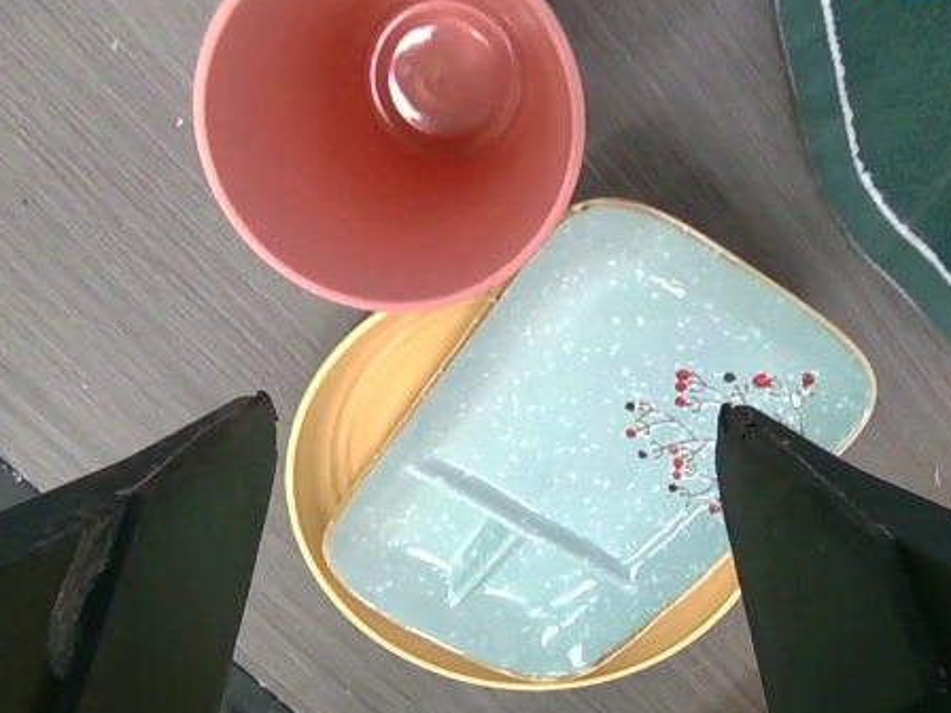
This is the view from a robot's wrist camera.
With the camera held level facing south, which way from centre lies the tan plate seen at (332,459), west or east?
East.
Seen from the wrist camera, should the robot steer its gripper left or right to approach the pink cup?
Left.
